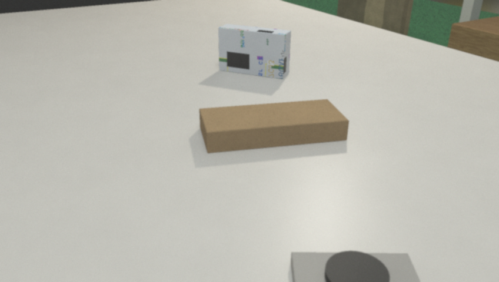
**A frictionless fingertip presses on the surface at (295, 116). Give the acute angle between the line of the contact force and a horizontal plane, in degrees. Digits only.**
90

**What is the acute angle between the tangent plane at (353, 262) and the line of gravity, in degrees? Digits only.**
90

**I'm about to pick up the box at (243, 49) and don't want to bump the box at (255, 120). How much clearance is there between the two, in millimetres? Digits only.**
149

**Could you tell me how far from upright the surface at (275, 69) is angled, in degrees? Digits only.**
0

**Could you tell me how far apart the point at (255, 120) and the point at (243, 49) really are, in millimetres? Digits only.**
236

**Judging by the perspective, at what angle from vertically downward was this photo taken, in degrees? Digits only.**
63

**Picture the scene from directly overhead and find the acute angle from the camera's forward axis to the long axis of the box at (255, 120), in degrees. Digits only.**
77

